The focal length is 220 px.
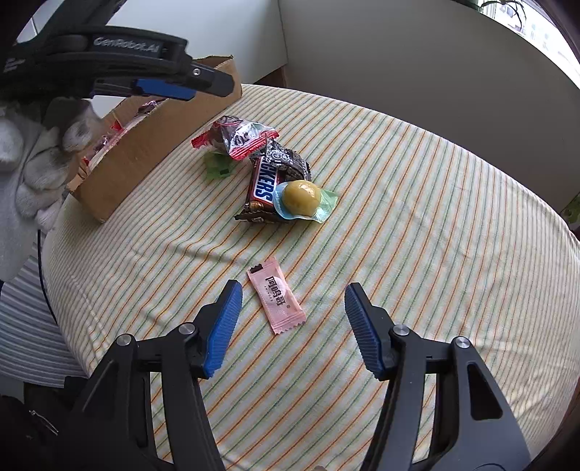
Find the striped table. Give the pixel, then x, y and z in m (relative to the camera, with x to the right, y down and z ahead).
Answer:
(435, 217), at (0.112, -0.010, 0.148)

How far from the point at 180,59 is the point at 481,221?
0.24 metres

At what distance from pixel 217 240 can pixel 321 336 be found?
100 mm

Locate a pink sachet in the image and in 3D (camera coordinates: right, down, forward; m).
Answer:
[277,298], at (-0.008, 0.042, 0.132)

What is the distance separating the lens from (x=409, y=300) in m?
0.12

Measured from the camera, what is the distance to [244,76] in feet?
1.68

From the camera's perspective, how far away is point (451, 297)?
0.12m

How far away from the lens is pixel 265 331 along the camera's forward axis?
4.95 inches

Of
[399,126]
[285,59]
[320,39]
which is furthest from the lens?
[285,59]

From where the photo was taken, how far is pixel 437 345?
6.5 centimetres

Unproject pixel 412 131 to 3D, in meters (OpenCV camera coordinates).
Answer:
(0.128, -0.103, 0.195)

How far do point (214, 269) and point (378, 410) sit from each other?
0.472 ft

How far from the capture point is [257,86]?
10.81 inches

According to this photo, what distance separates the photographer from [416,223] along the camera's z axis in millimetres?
147

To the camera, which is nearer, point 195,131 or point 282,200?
point 282,200

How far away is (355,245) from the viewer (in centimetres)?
14.6

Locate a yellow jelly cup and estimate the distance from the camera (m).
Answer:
[300, 197], 0.143 m

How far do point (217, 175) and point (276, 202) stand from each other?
3.07 inches

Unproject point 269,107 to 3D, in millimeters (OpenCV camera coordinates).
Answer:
(-26, -145, 238)

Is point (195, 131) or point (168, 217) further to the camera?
point (195, 131)
